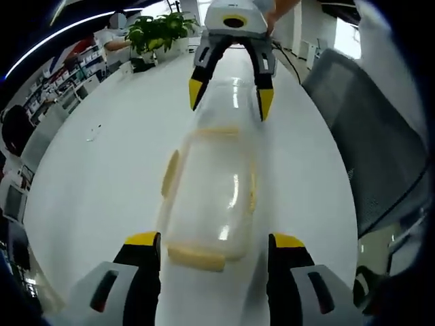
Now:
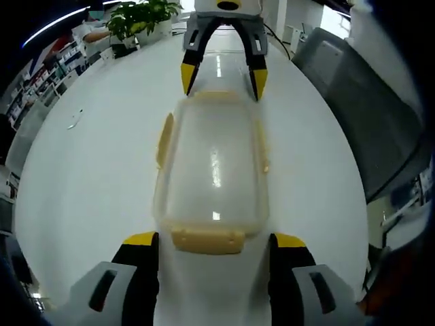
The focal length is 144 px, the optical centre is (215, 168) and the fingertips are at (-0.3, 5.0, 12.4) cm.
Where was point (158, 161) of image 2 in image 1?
[163, 194]
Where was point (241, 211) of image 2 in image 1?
[229, 237]
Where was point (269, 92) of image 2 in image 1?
[275, 113]
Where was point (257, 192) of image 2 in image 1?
[244, 222]
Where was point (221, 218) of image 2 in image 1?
[212, 241]
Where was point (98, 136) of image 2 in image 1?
[115, 153]
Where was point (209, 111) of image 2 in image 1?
[212, 145]
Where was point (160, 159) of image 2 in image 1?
[164, 192]
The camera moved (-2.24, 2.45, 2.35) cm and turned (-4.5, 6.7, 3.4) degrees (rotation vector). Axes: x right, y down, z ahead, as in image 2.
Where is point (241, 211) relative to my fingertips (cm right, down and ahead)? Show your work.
In image 1: (229, 237)
Lens distortion: small
With the camera's turn undone = (229, 237) rotated by (4.5, -6.7, -3.4) degrees = (216, 223)
Parallax in x = 216 − 241 = -25 px
Pixels from centre = 216 − 215 = 1 px
Depth = (focal length × move right − pixels from centre × move ahead) / parallax = (144 × (-2.24) − 1 × 2.35) / (-25) = (-322.56 − 2.35) / (-25) = -324.91 / (-25) = 13.0 cm
Right of the camera ≈ 2.5 cm
Down from the camera ≈ 4.1 cm
From the fingertips = (right, down, depth) − fingertips = (2.5, 4.1, 13.0) − (-0.3, 5.0, 12.4) = (2.8, -0.9, 0.6) cm
Is that point where the fingertips would close? maybe
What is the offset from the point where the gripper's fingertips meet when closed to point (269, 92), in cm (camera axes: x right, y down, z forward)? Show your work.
In image 1: (275, 113)
Lens distortion: too large to triangulate
Depth by eye ≈ 21.2 cm
Right of the camera ≈ 9.4 cm
Down from the camera ≈ -13.1 cm
From the fingertips = (right, down, depth) − fingertips = (9.4, -13.1, 21.2) − (-0.3, 5.0, 12.4) = (9.7, -18.1, 8.8) cm
Is that point where the fingertips would close? no
